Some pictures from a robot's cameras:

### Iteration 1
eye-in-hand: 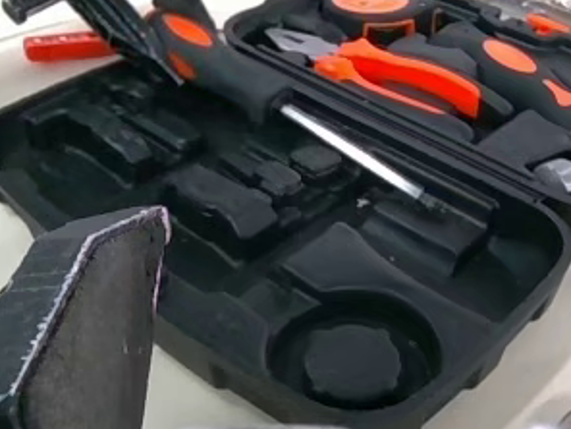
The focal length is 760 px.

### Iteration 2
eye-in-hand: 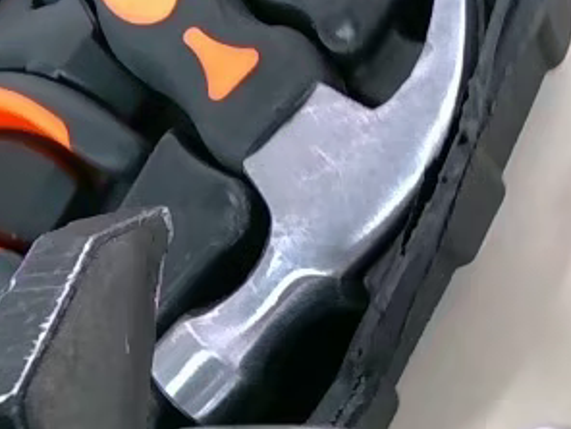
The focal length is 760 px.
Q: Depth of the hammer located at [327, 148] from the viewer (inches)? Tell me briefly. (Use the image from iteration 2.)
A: Approximately 6.0 inches.
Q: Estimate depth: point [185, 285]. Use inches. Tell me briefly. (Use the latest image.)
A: The depth is 6.2 inches.

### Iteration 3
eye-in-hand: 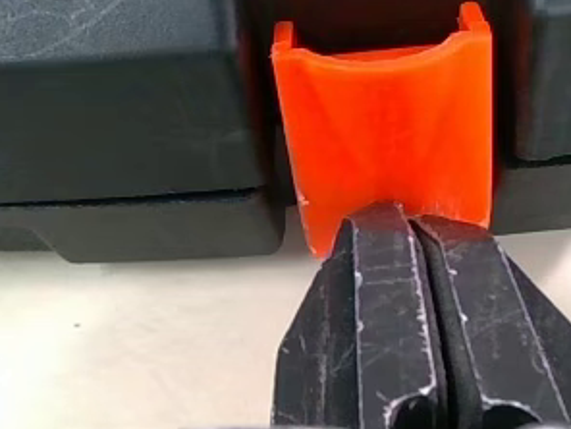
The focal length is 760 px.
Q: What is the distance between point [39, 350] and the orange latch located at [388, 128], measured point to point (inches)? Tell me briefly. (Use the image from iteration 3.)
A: It comes to 3.3 inches.
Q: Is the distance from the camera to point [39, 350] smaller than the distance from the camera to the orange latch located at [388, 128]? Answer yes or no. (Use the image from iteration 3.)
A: no
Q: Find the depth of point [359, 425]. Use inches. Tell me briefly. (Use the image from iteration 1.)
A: The camera is 9.2 inches from point [359, 425].
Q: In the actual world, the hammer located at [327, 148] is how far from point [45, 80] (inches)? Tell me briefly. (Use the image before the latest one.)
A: Roughly 3.5 inches in a straight line.
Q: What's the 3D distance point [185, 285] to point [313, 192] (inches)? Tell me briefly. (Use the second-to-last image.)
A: They're about 1.3 inches apart.
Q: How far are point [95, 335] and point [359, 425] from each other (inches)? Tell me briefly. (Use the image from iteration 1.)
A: Roughly 6.8 inches in a straight line.
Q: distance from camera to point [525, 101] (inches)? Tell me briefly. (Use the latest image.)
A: It's roughly 3.7 inches from the lens.
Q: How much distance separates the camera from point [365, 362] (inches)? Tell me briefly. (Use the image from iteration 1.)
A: Roughly 10.3 inches from the viewpoint.
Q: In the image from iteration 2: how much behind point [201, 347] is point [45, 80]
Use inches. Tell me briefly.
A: Close to 2.2 inches.
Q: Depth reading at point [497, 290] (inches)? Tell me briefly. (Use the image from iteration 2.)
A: The depth is 5.7 inches.
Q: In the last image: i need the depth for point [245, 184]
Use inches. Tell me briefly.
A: It's about 4.3 inches away.
